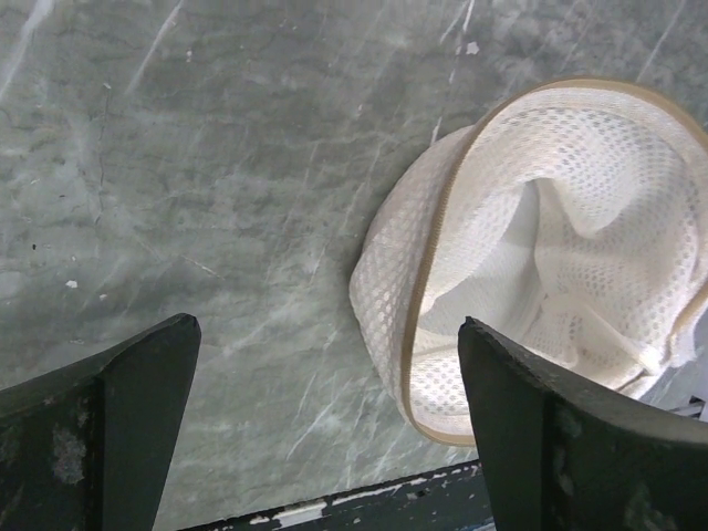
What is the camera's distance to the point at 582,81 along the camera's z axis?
0.178m

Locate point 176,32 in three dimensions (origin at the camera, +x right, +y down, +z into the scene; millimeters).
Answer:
(-60, -79, 160)

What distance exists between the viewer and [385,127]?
22.2cm

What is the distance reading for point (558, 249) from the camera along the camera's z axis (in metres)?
0.288

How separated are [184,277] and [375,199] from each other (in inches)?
3.78

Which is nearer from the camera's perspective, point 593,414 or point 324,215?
point 593,414

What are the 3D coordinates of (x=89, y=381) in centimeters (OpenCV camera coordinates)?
(-5.0, 2.2, 8.9)

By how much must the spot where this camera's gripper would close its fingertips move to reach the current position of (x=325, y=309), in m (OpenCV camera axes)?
(-0.005, 0.003, 0.083)

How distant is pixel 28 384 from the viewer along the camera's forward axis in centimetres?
8.9

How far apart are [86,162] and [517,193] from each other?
162 mm

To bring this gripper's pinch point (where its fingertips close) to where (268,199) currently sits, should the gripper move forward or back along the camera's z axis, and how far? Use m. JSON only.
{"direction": "forward", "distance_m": 0.049}

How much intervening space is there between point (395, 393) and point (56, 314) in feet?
0.413

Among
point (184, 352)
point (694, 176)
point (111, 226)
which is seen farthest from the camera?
point (694, 176)

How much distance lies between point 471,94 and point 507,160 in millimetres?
84

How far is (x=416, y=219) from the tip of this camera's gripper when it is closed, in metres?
0.053

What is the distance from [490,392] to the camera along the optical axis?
11.5 cm

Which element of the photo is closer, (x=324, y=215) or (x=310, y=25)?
(x=310, y=25)

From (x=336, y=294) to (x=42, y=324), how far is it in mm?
123

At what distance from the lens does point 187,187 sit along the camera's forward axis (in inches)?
6.97

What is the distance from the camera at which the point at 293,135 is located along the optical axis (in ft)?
0.643

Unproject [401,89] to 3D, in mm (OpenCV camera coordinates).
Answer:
(22, -81, 220)

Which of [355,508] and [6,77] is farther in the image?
[355,508]

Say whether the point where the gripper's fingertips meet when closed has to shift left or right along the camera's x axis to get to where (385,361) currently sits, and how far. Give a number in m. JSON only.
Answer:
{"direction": "right", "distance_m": 0.021}

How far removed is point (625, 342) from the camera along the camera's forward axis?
0.224 m

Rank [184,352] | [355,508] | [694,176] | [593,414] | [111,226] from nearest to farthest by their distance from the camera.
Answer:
[593,414] → [184,352] → [111,226] → [694,176] → [355,508]

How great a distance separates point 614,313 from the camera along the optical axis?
235 millimetres

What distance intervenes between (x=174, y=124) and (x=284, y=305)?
90 millimetres
